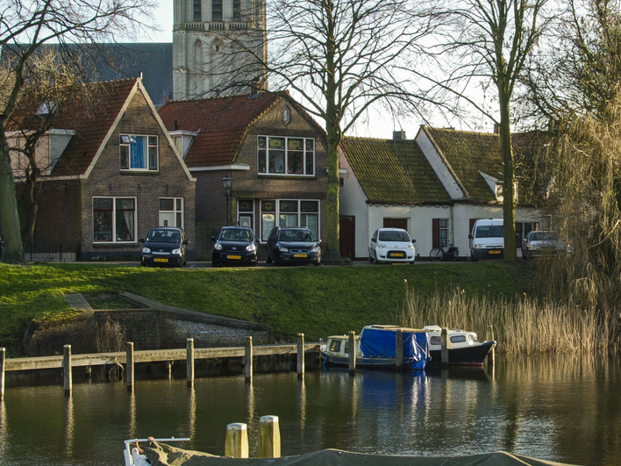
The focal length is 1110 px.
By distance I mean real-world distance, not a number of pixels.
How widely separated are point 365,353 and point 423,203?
23274mm

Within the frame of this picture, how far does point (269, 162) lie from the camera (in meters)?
54.9

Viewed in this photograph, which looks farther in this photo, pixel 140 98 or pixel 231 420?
pixel 140 98

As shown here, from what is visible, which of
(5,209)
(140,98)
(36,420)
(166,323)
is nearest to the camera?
(36,420)

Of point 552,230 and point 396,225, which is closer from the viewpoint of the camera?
point 552,230

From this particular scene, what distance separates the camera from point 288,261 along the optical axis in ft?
148

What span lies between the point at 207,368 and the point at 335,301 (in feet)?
26.4

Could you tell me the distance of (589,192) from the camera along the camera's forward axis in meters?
39.1

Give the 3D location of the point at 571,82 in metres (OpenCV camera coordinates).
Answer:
(10.27, -5.96, 43.02)

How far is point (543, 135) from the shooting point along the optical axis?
1708 inches

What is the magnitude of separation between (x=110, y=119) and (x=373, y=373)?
21.2 meters

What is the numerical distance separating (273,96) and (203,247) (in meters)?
8.39

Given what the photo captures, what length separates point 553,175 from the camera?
134 ft

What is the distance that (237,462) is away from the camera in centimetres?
1615

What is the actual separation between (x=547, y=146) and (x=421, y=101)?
5.88 metres

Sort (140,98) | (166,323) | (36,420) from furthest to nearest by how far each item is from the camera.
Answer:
(140,98)
(166,323)
(36,420)

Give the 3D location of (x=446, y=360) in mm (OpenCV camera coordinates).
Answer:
(4477, 4179, 36227)

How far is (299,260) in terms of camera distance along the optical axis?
149ft

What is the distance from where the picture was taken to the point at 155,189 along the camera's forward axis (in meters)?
51.3

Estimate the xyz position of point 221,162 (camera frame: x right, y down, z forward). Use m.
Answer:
(-4.21, -3.37, 54.06)

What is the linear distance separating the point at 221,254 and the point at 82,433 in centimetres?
1909

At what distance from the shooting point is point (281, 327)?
39.3m

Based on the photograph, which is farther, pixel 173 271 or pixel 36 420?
pixel 173 271
